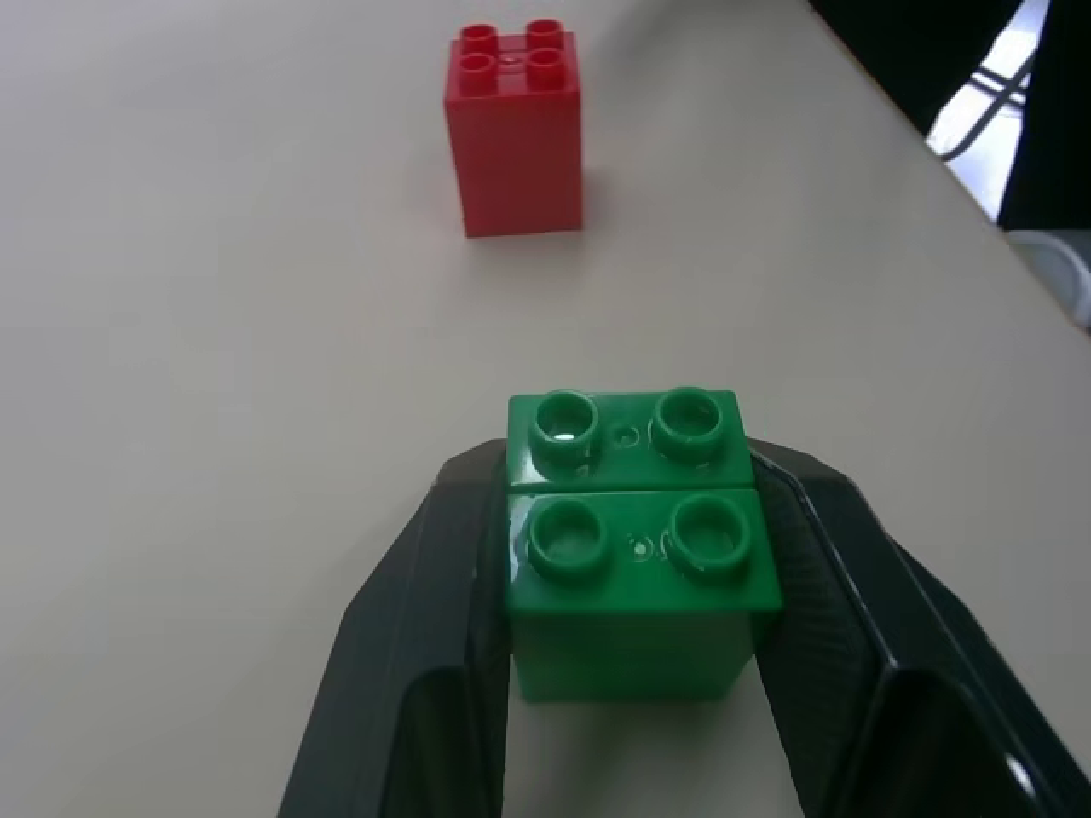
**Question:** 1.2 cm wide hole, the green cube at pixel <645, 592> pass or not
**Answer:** no

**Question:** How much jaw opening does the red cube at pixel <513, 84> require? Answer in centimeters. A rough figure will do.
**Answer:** 3

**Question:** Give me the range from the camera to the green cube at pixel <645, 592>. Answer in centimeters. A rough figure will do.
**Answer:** 7

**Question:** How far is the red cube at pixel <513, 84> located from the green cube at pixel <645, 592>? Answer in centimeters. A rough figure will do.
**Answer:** 12

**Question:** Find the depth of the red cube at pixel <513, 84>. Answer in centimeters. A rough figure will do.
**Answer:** 15

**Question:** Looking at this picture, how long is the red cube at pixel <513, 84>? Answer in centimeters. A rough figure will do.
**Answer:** 5

